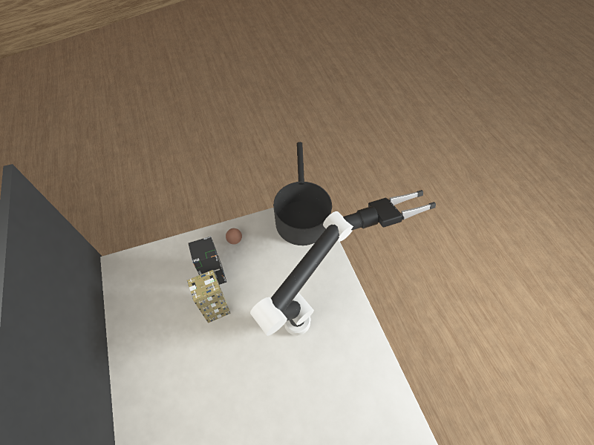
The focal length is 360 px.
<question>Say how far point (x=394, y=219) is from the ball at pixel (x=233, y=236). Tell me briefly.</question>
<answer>It comes to 1.7 feet.</answer>
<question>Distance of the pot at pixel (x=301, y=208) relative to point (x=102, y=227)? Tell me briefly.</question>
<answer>It's about 4.5 feet.</answer>
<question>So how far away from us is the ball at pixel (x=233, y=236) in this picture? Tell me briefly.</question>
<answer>The depth is 4.1 feet.</answer>
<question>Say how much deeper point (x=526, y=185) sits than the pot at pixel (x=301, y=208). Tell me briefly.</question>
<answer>Roughly 3.1 feet.</answer>
